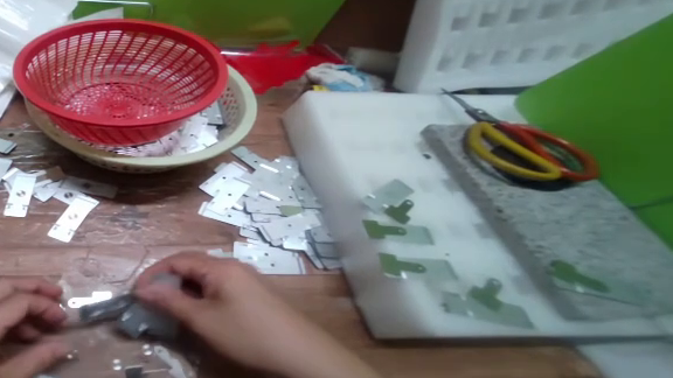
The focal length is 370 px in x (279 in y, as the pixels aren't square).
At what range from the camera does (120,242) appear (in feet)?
1.047

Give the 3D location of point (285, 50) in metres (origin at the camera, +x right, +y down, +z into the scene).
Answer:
(-0.062, -0.279, 0.607)

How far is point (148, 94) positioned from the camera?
1.197 feet

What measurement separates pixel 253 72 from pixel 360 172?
262mm

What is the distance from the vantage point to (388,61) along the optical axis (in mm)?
682

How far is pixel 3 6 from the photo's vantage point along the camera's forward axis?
0.306 m

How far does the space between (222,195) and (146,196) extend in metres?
0.084

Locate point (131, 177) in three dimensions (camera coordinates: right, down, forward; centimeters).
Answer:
(-19.5, -1.6, 36.4)

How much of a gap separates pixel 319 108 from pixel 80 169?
0.293 m

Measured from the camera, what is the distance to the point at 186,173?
1.322 feet

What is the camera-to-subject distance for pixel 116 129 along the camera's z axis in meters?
0.261

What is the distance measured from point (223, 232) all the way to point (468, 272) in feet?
0.644

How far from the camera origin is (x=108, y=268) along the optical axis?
300 mm

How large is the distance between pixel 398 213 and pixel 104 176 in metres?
0.283

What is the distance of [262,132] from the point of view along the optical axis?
50.1cm

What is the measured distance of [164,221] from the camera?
0.358m

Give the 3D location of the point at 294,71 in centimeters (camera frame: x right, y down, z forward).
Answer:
(-5.0, -23.2, 60.6)
